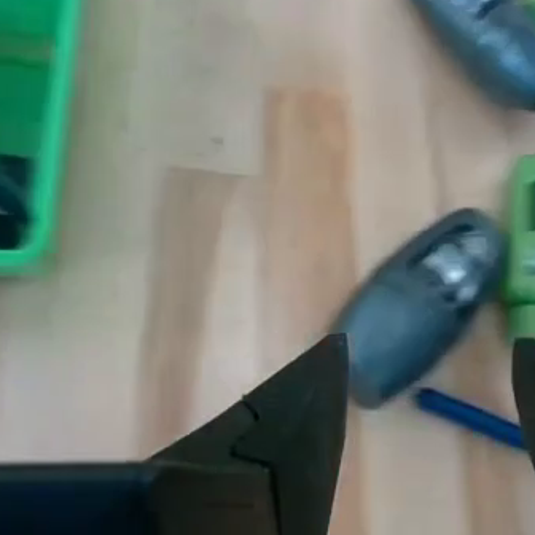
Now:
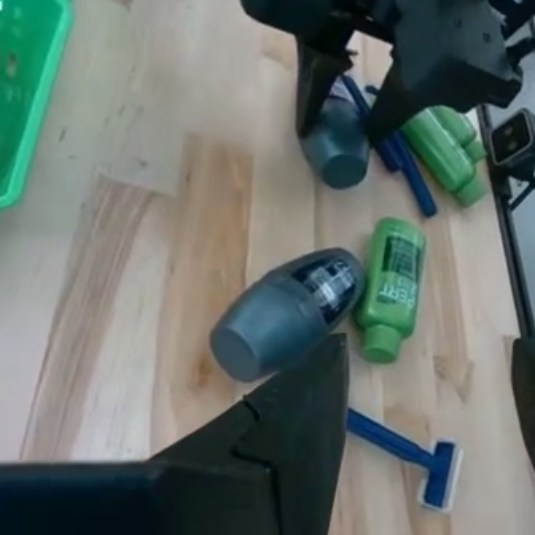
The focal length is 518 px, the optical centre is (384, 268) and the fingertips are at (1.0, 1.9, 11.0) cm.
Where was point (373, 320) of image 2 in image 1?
[520, 299]
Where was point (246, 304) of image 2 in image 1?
[356, 310]
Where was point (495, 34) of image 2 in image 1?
out of view
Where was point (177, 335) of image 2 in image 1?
[282, 347]
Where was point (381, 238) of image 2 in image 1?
[523, 184]
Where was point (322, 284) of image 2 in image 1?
[451, 267]
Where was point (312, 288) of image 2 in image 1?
[438, 276]
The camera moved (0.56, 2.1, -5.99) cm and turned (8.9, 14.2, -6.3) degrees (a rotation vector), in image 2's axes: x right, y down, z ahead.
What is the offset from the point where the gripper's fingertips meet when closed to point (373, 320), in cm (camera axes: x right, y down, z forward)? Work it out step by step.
Same point in image 1: (520, 299)
Lens distortion: small
With the camera's turn undone = (520, 299) rotated by (-8.9, -14.2, 6.3) degrees = (382, 387)
Shift in y = 387 − 320 = 67 px
Pixels from centre = 387 − 268 = 119 px
Depth = (focal length × move down − pixels from centre × move ahead) ÷ shift = (518 × 2.1 − 119 × (-5.99)) ÷ 67 = (1087.8 − (-712.81)) ÷ 67 = 1800.61 ÷ 67 = 26.9 cm
Right of the camera = (x − centre x) × depth ÷ focal length = (373 − 384) × 26.9 ÷ 518 = -0.6 cm
Down from the camera = (y − centre y) × depth ÷ focal length = (320 − 268) × 26.9 ÷ 518 = 2.7 cm
Offset = (right, down, depth) − fingertips = (-0.6, 2.7, 26.9) − (1.0, 1.9, 11.0) = (-1.6, 0.8, 15.9) cm
Between the fingers? no
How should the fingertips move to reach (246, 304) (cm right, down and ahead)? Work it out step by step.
Same point in image 1: (356, 310)
Lens distortion: small
With the camera's turn undone = (356, 310) rotated by (-8.9, -14.2, 6.3) degrees = (211, 386)
Shift in y = 386 − 304 = 82 px
Pixels from centre = 386 − 268 = 118 px
Depth = (focal length × move down − pixels from centre × move ahead) ÷ shift = (518 × 2.1 − 118 × (-5.99)) ÷ 82 = (1087.8 − (-706.82)) ÷ 82 = 1794.62 ÷ 82 = 21.9 cm
Right of the camera = (x − centre x) × depth ÷ focal length = (246 − 384) × 21.9 ÷ 518 = -5.8 cm
Down from the camera = (y − centre y) × depth ÷ focal length = (304 − 268) × 21.9 ÷ 518 = 1.5 cm
Offset = (right, down, depth) − fingertips = (-5.8, 1.5, 21.9) − (1.0, 1.9, 11.0) = (-6.8, -0.4, 10.9) cm
Between the fingers? no
